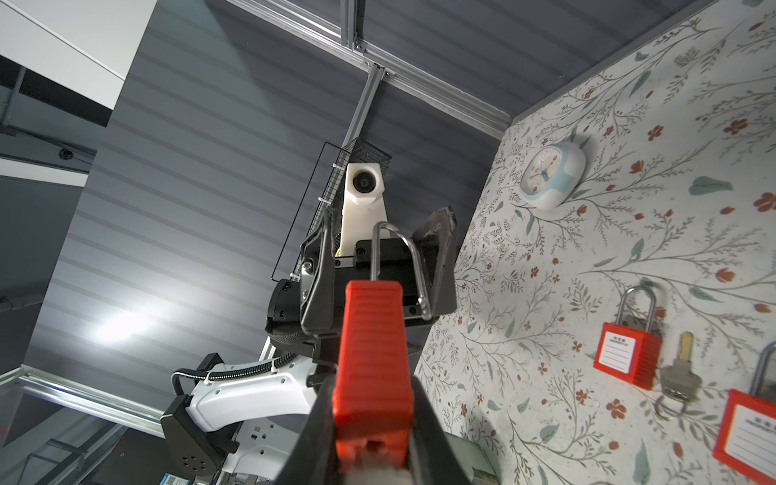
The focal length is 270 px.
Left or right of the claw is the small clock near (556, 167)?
Right, judging by the image.

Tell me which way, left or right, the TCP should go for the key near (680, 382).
Confirmed: right.

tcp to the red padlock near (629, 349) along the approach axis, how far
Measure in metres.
Roughly 0.114 metres.

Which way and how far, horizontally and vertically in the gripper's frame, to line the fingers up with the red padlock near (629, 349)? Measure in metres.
It's 0.235 metres right and 0.110 metres down in the gripper's frame.

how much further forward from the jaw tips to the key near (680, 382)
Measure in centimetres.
8.3 centimetres along the approach axis.

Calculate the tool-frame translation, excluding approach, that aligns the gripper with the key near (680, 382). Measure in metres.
The sideways and vertical offset from the gripper's axis to the key near (680, 382) is 0.251 metres right and 0.111 metres down.

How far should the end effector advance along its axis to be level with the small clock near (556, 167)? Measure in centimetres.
The small clock near (556, 167) is 34.6 centimetres ahead.

